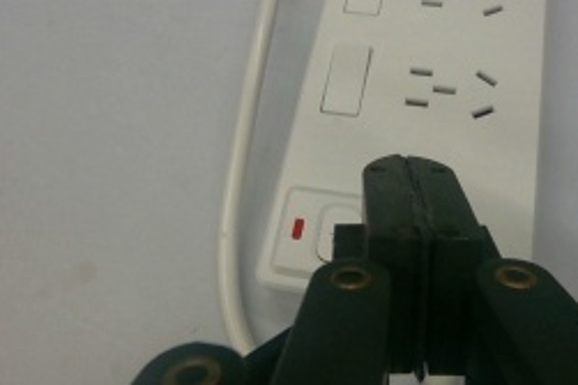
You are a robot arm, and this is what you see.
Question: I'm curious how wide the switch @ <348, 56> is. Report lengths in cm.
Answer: The real-world width of the switch @ <348, 56> is close to 1.3 cm.

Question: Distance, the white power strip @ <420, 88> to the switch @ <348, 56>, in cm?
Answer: The straight-line distance between the white power strip @ <420, 88> and the switch @ <348, 56> is 2.9 cm.

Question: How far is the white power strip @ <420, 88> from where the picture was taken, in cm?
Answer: From the lens, the white power strip @ <420, 88> is about 17.7 cm away.

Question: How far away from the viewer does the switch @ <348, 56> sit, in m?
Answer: The z-distance from the camera to the switch @ <348, 56> is 0.183 m.

